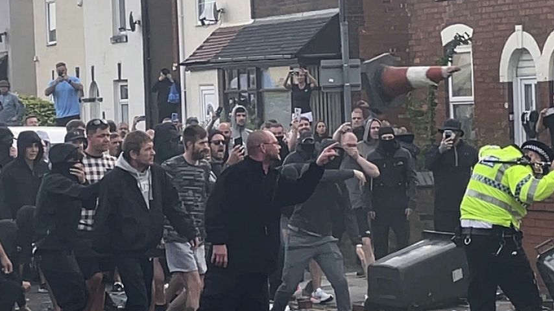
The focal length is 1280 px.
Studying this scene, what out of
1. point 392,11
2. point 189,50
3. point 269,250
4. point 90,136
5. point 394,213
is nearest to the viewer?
point 269,250

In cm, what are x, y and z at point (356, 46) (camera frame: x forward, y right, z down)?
(2274, 141, -194)

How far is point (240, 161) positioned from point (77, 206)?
1.70 m

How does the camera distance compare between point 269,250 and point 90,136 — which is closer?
point 269,250

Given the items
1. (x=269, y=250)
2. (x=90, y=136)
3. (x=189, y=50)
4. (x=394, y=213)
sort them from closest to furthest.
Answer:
(x=269, y=250) < (x=90, y=136) < (x=394, y=213) < (x=189, y=50)

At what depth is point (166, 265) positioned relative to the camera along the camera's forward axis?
13.6 metres

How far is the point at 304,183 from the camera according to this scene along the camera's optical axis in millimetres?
9941

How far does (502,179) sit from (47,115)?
20072 mm

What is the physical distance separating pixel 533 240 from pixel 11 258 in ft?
18.8

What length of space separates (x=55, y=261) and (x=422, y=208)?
20.9 ft

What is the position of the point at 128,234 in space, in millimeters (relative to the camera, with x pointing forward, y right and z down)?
(10710, -1242, 666)

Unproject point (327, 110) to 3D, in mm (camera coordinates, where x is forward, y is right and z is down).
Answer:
(22819, 908, -804)

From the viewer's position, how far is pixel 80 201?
11041 millimetres

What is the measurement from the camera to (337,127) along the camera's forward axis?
22494 mm

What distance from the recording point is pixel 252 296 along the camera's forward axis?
988 cm

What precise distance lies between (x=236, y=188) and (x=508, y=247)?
6.90 feet

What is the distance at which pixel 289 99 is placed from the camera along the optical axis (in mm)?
23921

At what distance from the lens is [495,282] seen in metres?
9.54

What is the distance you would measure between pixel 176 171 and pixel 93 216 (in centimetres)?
93

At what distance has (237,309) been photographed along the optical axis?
9.89 metres

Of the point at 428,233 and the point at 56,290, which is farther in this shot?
the point at 428,233

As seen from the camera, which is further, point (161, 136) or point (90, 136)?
point (161, 136)

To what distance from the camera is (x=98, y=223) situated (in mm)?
10762
